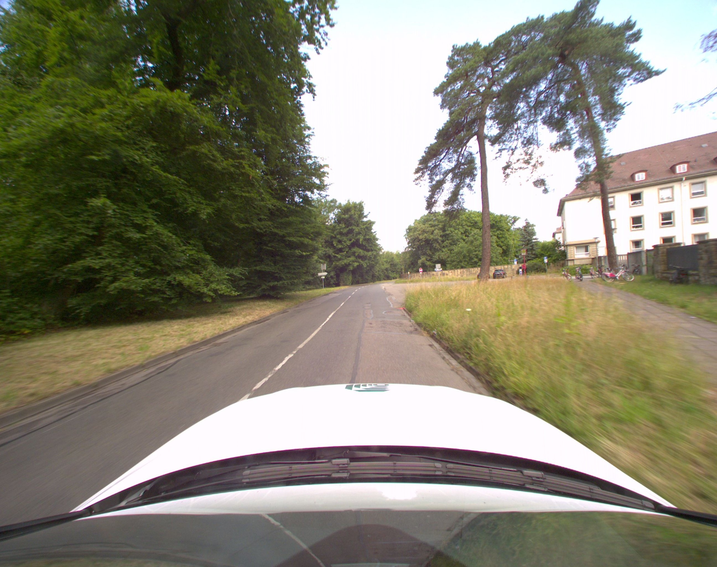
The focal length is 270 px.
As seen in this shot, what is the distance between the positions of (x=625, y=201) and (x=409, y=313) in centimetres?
4899

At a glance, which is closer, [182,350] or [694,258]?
[182,350]

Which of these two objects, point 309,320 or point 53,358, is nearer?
point 53,358

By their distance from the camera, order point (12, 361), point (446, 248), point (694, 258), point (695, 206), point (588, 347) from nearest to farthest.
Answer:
point (588, 347) → point (12, 361) → point (694, 258) → point (695, 206) → point (446, 248)

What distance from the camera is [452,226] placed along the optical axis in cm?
7517

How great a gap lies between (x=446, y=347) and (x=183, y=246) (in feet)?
35.7

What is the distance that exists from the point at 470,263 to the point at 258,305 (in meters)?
60.2

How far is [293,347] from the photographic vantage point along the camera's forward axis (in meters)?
6.29

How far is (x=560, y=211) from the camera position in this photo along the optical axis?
54994 millimetres

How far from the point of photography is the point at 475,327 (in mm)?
4958

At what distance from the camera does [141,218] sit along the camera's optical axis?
1004cm

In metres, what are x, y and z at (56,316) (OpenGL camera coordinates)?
(-11.87, -1.32, -10.39)

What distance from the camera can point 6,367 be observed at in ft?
16.5

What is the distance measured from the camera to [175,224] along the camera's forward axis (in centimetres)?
1358

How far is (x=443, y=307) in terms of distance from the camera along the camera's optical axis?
735 centimetres

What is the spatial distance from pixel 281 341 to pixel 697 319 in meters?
9.73

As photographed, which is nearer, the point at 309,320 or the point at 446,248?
the point at 309,320

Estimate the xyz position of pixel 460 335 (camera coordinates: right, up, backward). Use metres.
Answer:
(1.85, -1.01, -5.09)

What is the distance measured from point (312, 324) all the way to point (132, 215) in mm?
7829

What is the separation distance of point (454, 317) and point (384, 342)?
1.76 metres

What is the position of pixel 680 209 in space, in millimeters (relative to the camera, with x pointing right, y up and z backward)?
(43879, 9893, -37201)

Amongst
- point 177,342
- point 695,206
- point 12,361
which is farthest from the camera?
point 695,206

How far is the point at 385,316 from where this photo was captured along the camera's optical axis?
1068cm
